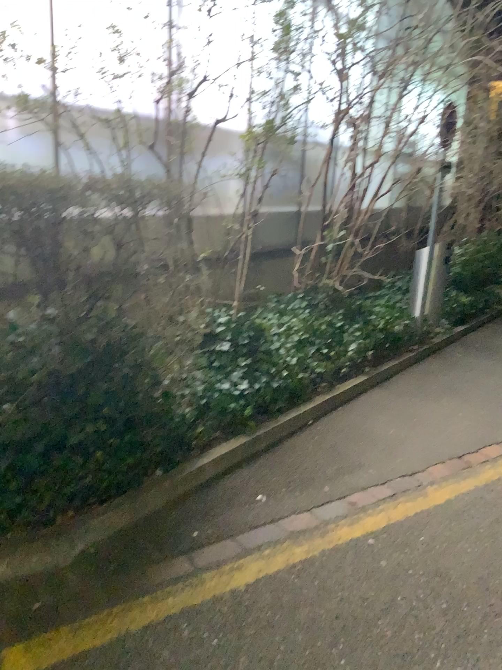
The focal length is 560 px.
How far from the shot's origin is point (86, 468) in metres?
2.47

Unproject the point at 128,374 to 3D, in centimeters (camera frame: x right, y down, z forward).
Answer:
(-54, 21, 248)

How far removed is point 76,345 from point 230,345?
1545 millimetres

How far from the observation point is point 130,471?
103 inches

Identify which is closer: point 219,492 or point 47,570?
point 47,570

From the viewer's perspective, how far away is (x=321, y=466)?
123 inches

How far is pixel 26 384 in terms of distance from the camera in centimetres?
215

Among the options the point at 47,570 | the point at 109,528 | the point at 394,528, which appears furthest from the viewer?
the point at 394,528

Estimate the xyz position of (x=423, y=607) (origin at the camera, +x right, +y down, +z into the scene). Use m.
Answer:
(0.66, 1.06, 2.11)

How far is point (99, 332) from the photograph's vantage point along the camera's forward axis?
2264 mm

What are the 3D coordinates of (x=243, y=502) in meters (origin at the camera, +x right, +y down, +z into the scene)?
(-0.03, 0.85, 2.71)

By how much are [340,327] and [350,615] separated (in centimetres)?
287

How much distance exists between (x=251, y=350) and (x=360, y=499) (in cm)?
129

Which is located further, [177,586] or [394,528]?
[394,528]

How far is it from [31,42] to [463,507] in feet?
10.7

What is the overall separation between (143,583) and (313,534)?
2.62 feet

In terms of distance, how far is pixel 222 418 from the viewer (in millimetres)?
3240

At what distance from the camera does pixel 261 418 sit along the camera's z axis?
347 cm

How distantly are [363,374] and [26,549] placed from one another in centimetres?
288

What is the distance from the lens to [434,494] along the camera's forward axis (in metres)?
2.92

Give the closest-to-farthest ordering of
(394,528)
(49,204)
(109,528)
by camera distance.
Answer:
1. (49,204)
2. (109,528)
3. (394,528)

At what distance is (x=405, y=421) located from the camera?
378 cm

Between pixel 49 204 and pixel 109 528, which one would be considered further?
pixel 109 528
